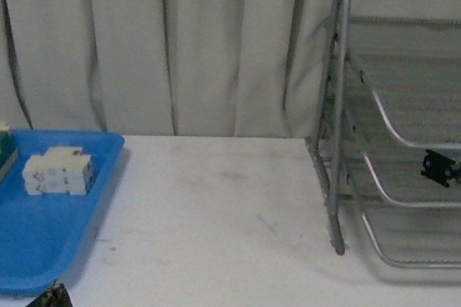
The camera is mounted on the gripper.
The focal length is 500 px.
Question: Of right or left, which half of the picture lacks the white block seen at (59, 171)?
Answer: right

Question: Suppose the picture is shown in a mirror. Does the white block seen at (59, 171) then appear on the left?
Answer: no

